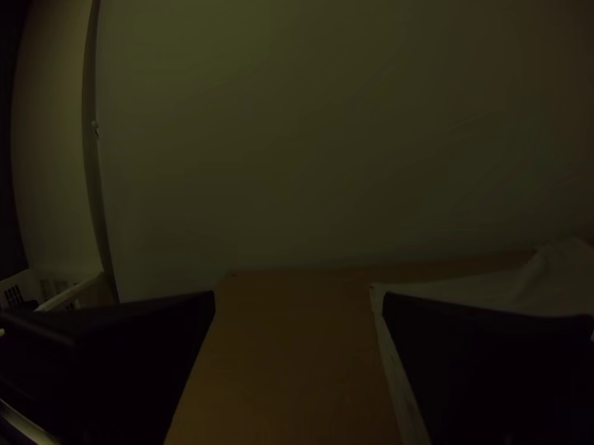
Query: Does the camera see the point at <403, 263> from a shorter distance than the point at <315, 433>? True or false?
Result: False
Query: The point at <468, 237> is less than 300 millimeters from camera, true? True or false?
Result: False
Query: Taking depth into account, what's the distance between the point at <280, 170> and the point at <403, 263>? Tell me briefly.
Result: They're about 306 millimeters apart.
Query: Estimate the distance between the camera and the point at <374, 344>. Tell me briefly.
Result: That's 282 millimeters.
